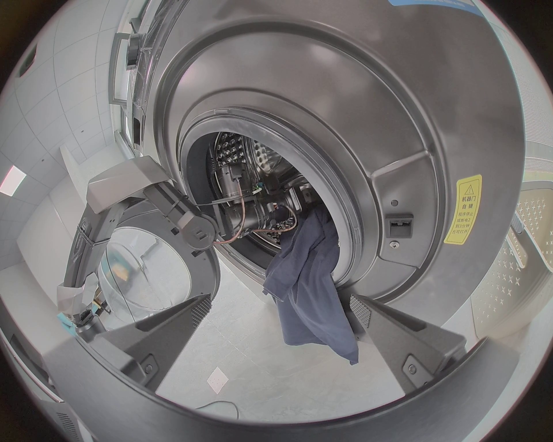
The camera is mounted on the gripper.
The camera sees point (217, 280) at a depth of 392 mm.
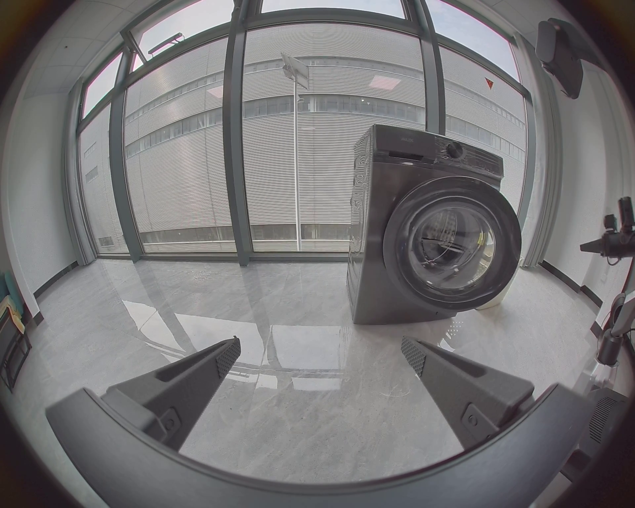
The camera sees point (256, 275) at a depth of 1211 mm.
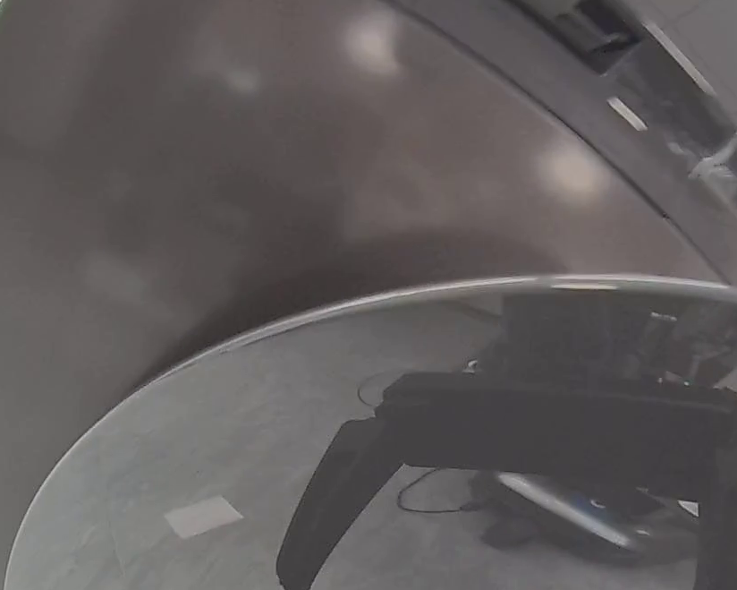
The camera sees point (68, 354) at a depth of 135 mm.
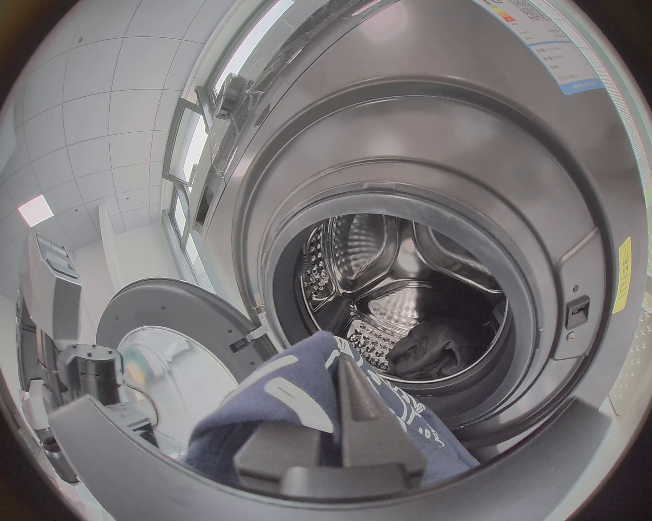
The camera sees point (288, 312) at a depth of 267 mm.
